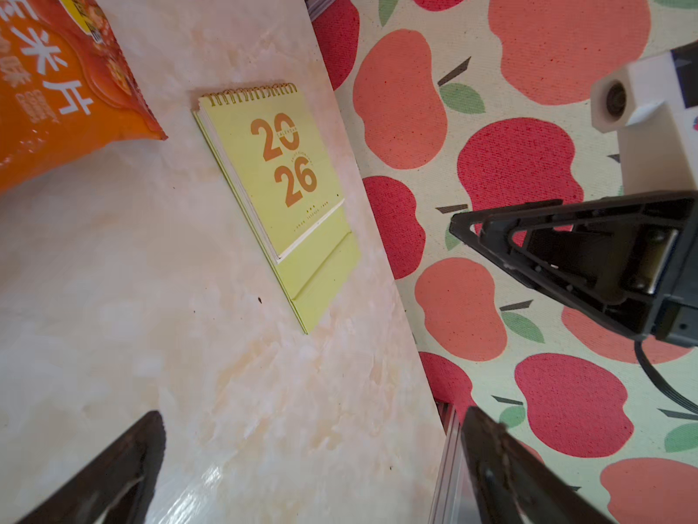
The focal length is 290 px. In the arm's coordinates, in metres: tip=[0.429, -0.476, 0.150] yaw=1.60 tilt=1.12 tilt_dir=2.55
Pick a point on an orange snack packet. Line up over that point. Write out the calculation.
Orange snack packet: at (18, 91)
Going straight down, the gripper lands at: (144, 400)
Gap right in the image ≈ -0.089 m
Gap up in the image ≈ 0.119 m
Image right, in the arm's axes = (cos(yaw), sin(yaw)) = (cos(1.60), sin(1.60)) = (-0.029, 1.000)
Image up, in the arm's axes = (-sin(yaw), cos(yaw)) = (-1.000, -0.029)
Move = gap right * image right + gap up * image up = -0.089 * (-0.029, 1.000) + 0.119 * (-1.000, -0.029) = (-0.116, -0.092) m
New position = tip + move = (0.429, -0.476) + (-0.116, -0.092) = (0.313, -0.568) m
Distance to move = sqrt((-0.116)^2 + (-0.092)^2) = 0.148 m
Lined up before moving (within 0.02 m)? 0.148 >= 0.02, so no
